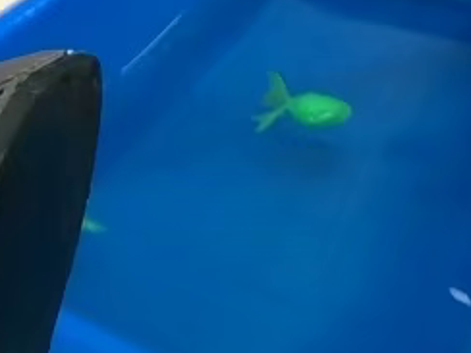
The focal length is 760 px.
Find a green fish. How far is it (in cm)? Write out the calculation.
Position in the image: (315, 108)
Endpoints: (263, 101), (340, 125)
Size in the image = √((340 - 263)² + (125 - 101)²) = 81 px
Actual size ≈ 3.5 cm
Depth = focal length × actual size / size in the image = 760 × 3.5 / 81 = 32.8 cm
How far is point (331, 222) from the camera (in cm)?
27.0
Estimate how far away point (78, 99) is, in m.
0.088
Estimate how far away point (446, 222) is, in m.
0.270
